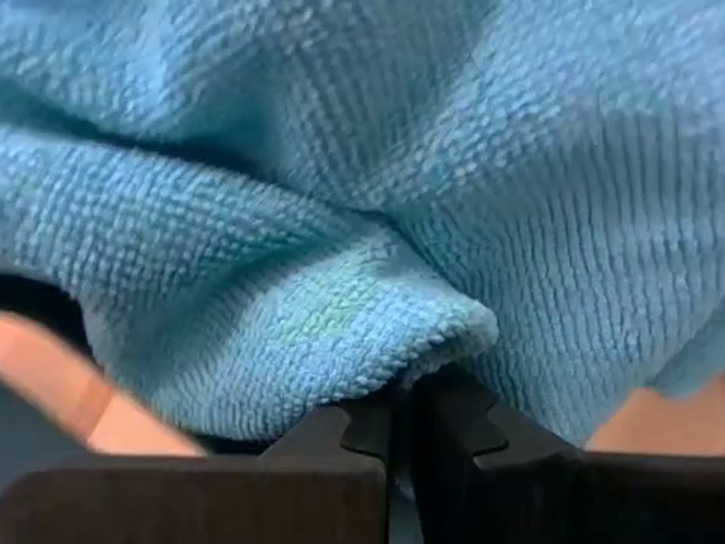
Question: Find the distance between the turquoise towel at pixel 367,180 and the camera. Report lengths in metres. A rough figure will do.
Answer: 0.09 m

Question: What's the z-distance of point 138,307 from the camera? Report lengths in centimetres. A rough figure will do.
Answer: 9 cm

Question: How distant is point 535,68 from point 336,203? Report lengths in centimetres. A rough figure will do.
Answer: 4 cm

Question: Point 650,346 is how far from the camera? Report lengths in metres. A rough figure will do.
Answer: 0.09 m

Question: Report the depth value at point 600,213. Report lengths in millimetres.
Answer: 87 mm

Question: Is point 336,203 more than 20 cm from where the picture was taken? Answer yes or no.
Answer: no

